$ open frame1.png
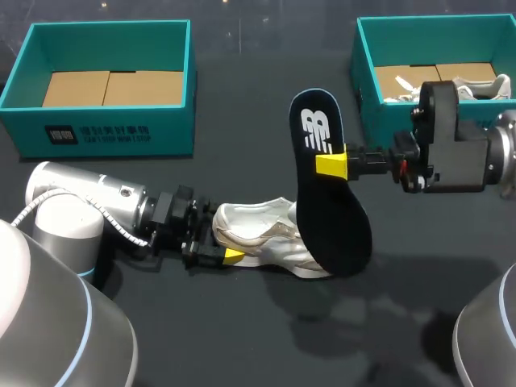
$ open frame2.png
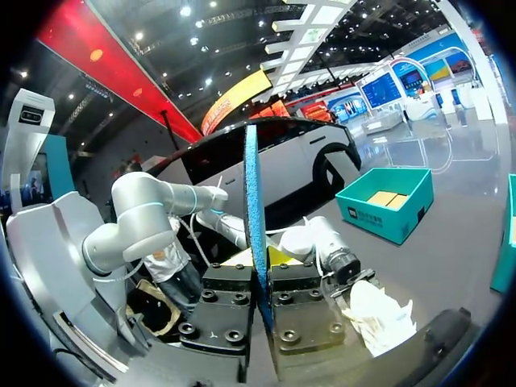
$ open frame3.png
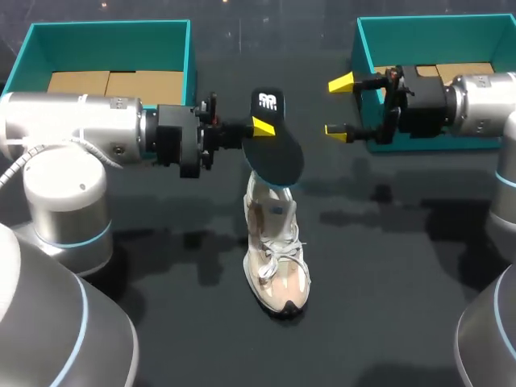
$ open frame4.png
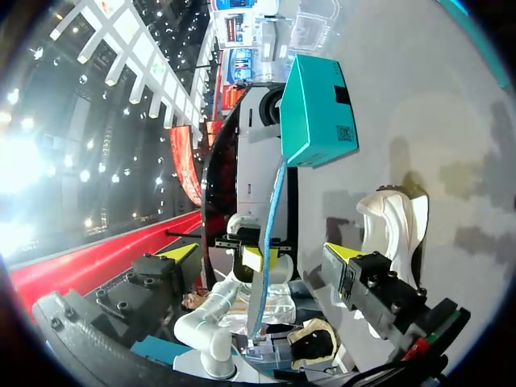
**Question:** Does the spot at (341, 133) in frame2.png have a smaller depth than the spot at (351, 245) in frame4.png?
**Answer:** no

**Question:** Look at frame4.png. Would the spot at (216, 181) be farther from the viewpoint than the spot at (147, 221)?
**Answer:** no

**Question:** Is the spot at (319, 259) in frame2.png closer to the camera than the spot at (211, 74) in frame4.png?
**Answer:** yes

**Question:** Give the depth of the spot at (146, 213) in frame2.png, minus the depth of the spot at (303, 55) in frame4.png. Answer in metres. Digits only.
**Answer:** -0.10

